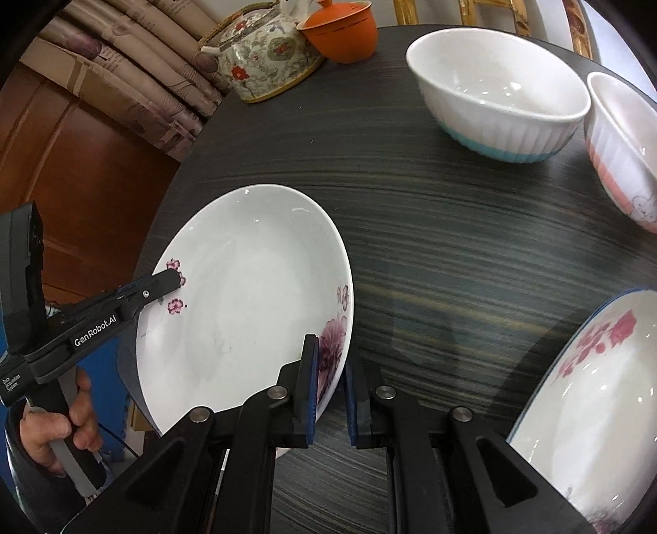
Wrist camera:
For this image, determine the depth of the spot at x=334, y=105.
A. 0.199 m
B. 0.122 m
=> A.
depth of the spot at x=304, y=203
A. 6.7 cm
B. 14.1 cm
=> B.
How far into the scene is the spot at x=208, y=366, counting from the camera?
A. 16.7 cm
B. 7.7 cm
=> A.
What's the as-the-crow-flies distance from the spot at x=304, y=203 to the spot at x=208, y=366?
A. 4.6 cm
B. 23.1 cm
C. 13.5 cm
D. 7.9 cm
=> C.
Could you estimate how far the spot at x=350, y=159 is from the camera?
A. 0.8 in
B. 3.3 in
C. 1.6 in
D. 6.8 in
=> D.
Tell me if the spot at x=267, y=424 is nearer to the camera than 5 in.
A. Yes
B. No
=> A.
